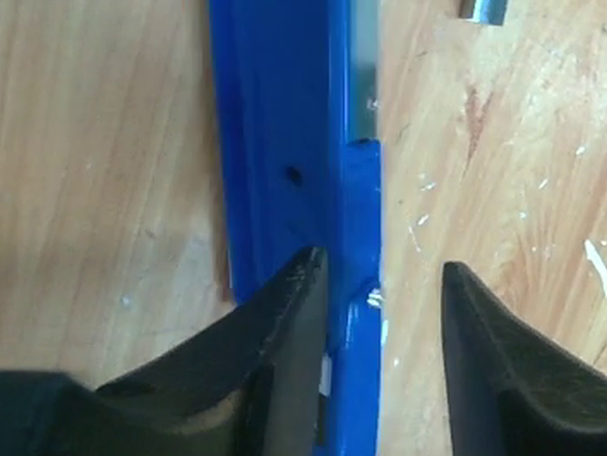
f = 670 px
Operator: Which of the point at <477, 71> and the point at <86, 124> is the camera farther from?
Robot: the point at <477, 71>
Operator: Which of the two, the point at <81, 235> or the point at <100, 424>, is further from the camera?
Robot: the point at <81, 235>
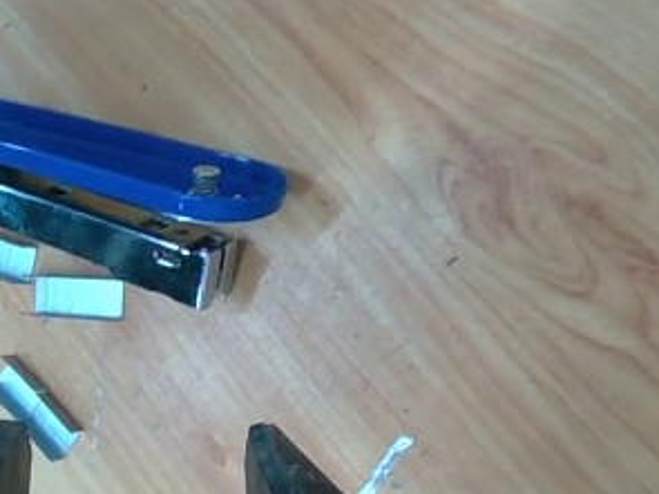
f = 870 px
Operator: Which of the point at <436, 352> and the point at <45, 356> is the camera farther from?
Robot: the point at <45, 356>
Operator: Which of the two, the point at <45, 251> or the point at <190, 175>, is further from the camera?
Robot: the point at <45, 251>
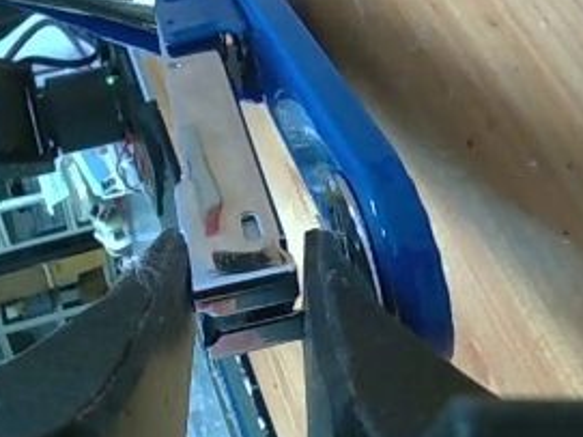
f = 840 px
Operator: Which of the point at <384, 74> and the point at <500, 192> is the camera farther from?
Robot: the point at <384, 74>
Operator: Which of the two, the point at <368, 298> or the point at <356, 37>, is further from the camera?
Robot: the point at <356, 37>
